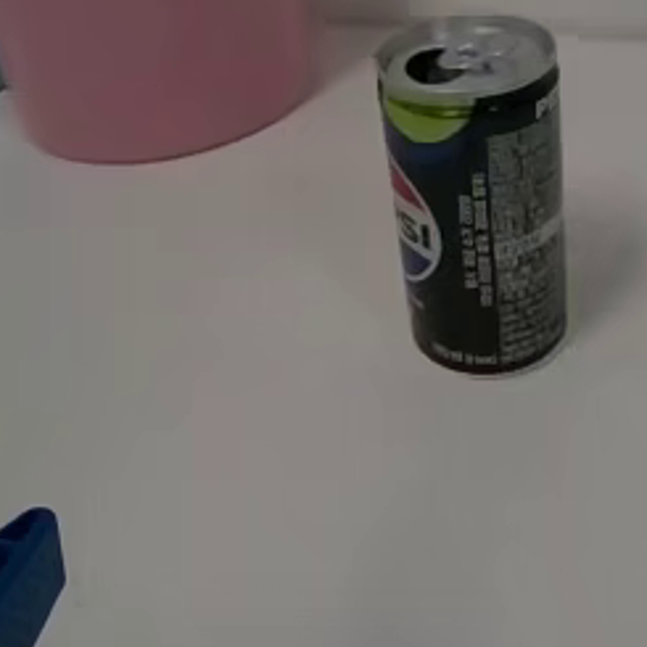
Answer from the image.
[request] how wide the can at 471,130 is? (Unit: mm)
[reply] 50 mm.
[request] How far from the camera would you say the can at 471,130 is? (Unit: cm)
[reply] 28.1 cm.
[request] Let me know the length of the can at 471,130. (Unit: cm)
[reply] 11.0 cm.
